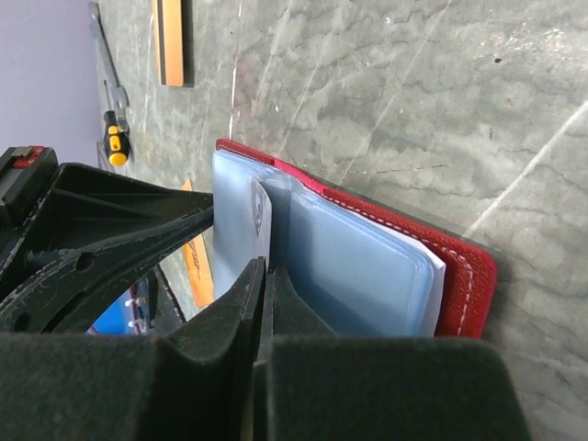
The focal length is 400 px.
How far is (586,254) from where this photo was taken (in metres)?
0.07

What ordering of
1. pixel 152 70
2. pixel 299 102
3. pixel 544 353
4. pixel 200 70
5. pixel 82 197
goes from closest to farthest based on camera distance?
1. pixel 544 353
2. pixel 299 102
3. pixel 82 197
4. pixel 200 70
5. pixel 152 70

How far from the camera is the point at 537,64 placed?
0.253 feet

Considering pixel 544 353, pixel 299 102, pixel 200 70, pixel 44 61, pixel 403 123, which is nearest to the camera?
pixel 544 353

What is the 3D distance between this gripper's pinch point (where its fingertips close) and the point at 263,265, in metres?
0.01

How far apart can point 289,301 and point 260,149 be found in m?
0.10

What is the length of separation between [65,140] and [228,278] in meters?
0.59

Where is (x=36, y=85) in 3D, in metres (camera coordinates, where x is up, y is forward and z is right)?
(0.205, 0.590, -0.393)

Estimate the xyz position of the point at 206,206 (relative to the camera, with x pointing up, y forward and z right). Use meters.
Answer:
(0.007, 0.206, -0.046)

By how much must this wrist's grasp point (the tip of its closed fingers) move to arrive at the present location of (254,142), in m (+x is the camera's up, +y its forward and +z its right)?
(0.053, 0.033, -0.008)

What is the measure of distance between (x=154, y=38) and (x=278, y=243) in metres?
0.23

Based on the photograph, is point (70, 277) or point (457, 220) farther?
point (70, 277)

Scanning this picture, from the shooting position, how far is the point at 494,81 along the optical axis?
0.08m

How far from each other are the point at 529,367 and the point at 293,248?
3.28 inches

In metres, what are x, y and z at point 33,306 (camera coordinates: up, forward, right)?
(-0.030, 0.135, -0.091)

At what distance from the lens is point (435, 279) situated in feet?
0.30

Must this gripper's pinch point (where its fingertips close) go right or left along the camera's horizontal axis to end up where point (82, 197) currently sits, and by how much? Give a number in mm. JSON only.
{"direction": "left", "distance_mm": 89}

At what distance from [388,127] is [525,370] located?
0.07 metres

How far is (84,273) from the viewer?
15.8 cm

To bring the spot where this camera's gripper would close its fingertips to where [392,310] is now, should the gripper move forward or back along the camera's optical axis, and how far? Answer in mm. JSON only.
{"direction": "back", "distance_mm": 43}

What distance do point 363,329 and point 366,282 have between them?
15mm

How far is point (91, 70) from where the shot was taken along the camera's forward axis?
24.36 inches

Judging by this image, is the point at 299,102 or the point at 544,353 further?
the point at 299,102

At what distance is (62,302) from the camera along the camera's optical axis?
152mm

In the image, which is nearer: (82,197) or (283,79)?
(283,79)

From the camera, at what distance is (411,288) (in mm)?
98

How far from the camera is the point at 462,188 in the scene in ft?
0.31
